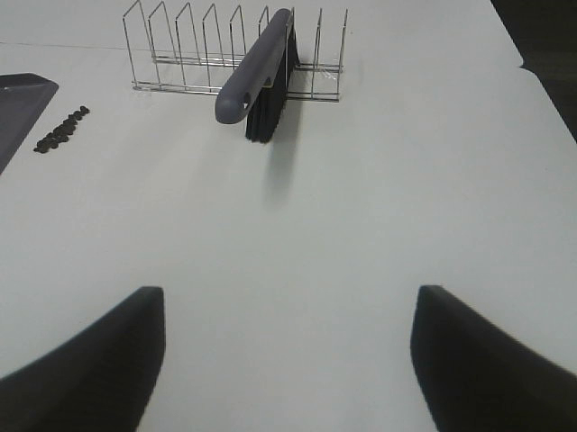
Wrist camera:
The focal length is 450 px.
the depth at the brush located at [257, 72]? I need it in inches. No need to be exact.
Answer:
Depth: 18 in.
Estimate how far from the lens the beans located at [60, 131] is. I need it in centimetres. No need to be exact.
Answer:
It's 58 cm away.
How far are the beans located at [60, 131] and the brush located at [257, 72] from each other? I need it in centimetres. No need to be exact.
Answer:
approx 29 cm
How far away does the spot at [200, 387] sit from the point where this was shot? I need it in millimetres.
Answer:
I'd estimate 353 mm.
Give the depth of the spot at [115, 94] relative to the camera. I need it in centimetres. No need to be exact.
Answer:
The depth is 64 cm.
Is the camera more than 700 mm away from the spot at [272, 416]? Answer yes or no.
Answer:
no
